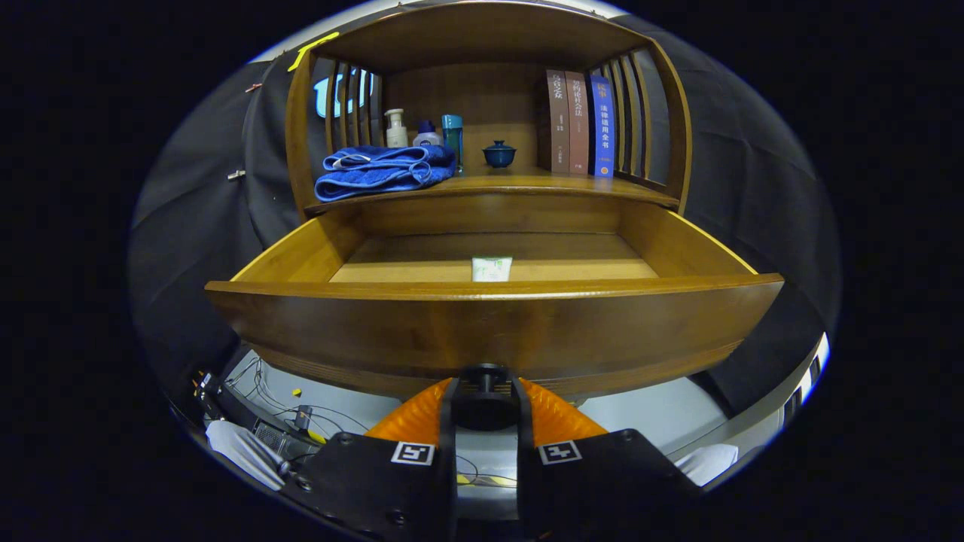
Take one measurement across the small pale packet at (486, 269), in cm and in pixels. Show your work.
Physical span ≈ 4.9 cm
Opposite edges: (472, 270), (510, 269)
Span in the image = √((510 - 472)² + (270 - 269)²) = 38 px
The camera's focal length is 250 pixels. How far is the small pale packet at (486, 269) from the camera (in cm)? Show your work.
Depth = focal length · physical span / span in the image = 250 · 4.9 / 38 = 32.2 cm
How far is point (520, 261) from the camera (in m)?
0.34
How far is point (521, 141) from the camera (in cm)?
51.5
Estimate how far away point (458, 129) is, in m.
0.39
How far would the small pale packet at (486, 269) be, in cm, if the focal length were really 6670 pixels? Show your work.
Depth = focal length · physical span / span in the image = 6670 · 4.9 / 38 = 860.1 cm
